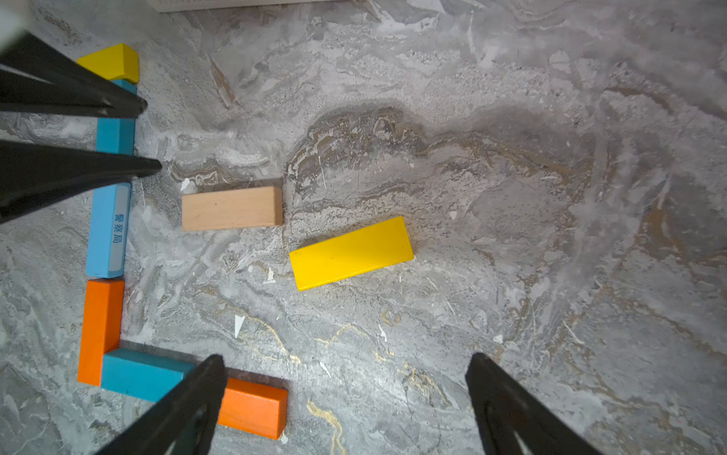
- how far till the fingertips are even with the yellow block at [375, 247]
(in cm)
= 10
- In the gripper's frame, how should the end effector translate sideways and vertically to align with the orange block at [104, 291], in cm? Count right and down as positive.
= [-23, 7]
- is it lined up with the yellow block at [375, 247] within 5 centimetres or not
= yes
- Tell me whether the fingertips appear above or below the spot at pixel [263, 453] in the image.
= above
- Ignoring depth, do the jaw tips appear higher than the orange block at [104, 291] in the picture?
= no
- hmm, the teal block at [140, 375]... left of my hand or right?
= left
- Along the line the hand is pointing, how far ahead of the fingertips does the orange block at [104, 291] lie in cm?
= 12
